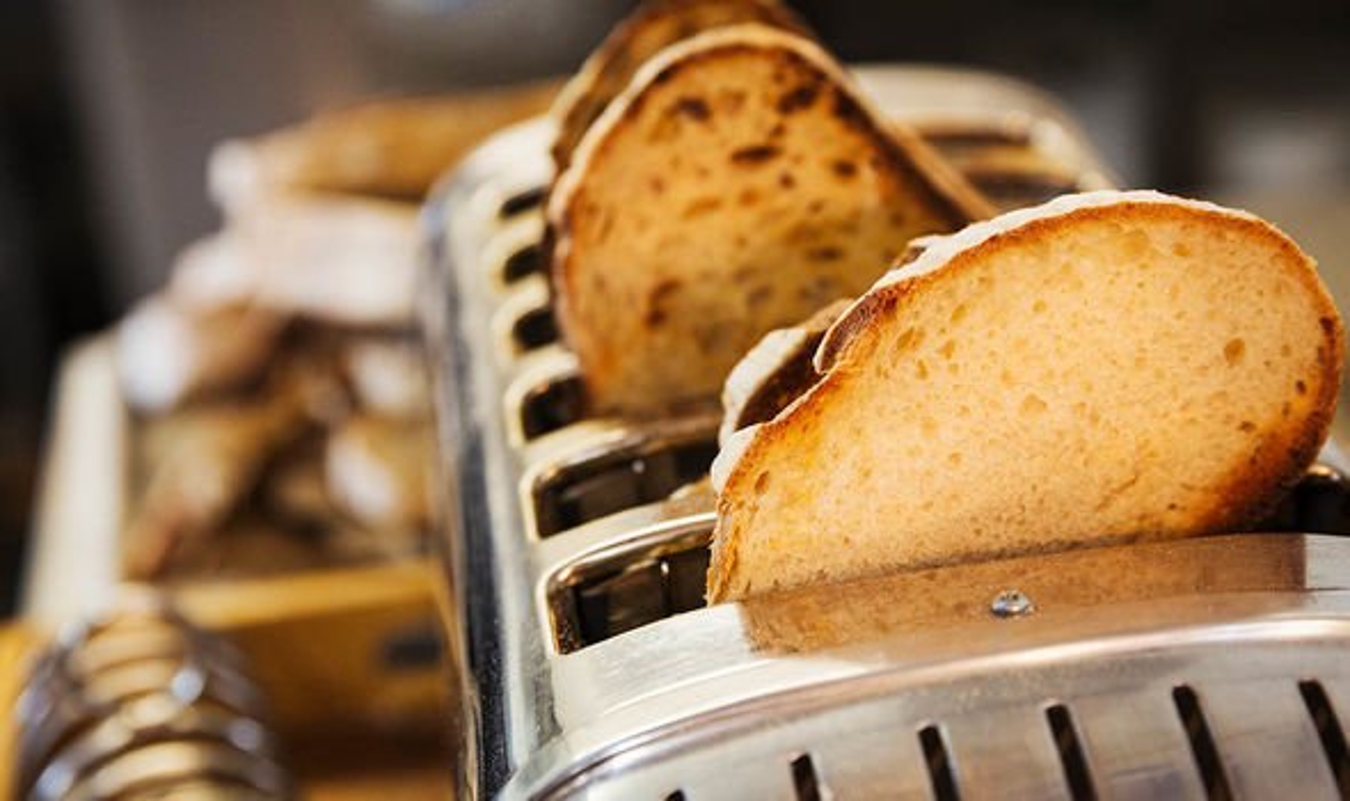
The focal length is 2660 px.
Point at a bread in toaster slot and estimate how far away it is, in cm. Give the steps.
Pixel: (731, 213)
Opposite edges: (566, 332), (872, 108)
Size in the image = sqrt((872 - 566)^2 + (332 - 108)^2) = 379 px
True size: about 10.5 cm
Depth = focal length * true size / size in the image = 2660 * 10.5 / 379 = 73.7 cm
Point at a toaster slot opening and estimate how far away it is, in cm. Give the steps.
Pixel: (618, 481)
Opposite edges: (536, 509), (717, 449)
Size in the image = sqrt((717 - 536)^2 + (509 - 449)^2) = 191 px
True size: about 5.0 cm
Depth = focal length * true size / size in the image = 2660 * 5.0 / 191 = 69.6 cm
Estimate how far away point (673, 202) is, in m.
0.735
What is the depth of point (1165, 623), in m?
0.588
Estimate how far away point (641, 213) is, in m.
0.735
